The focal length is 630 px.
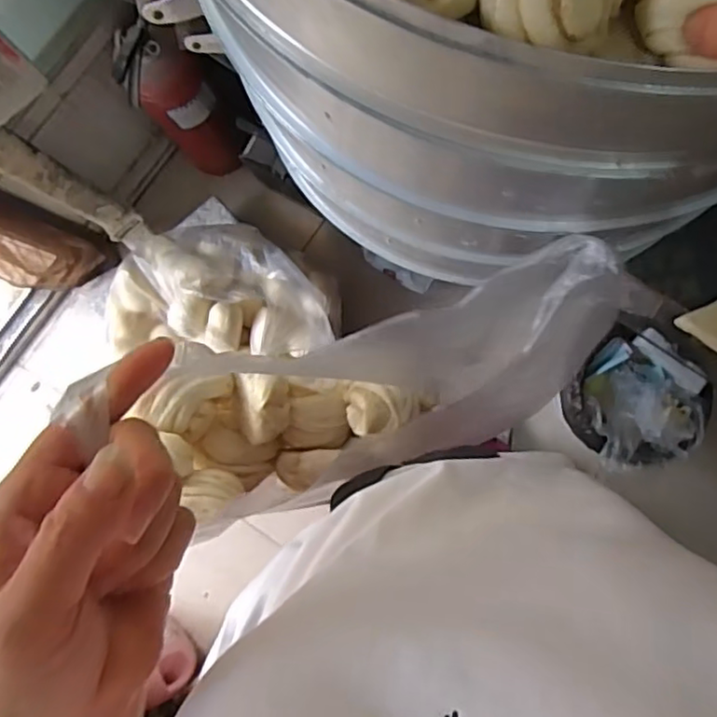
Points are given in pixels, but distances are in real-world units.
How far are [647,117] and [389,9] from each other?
1.157 ft

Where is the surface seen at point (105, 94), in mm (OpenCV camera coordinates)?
(-427, -465, 1119)

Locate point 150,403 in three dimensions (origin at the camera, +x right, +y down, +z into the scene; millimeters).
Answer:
(-191, 38, 634)

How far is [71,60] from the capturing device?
1011 mm

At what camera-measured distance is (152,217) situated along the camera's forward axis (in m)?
1.416

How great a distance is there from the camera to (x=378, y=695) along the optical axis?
8.89 inches

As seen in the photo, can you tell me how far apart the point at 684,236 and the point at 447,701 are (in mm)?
768

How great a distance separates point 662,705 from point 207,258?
0.985 meters

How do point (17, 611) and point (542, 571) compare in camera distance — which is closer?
point (17, 611)

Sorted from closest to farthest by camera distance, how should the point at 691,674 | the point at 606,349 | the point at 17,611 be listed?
the point at 691,674 < the point at 17,611 < the point at 606,349

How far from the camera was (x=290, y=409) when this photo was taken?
0.696m

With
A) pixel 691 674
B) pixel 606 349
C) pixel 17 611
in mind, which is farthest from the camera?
pixel 606 349

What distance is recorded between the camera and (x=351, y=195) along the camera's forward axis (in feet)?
2.251

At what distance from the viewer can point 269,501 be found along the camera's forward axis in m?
0.597

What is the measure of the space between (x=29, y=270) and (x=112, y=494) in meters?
1.276

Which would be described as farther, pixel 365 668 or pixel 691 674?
pixel 365 668

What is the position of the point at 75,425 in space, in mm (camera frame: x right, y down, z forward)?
(-109, 24, 269)

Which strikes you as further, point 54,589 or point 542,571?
point 542,571

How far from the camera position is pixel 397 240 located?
73.1 cm

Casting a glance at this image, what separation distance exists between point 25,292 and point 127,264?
41.0 cm

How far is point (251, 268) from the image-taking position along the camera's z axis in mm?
1056

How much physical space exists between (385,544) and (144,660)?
0.124 meters

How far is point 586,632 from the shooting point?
8.50 inches
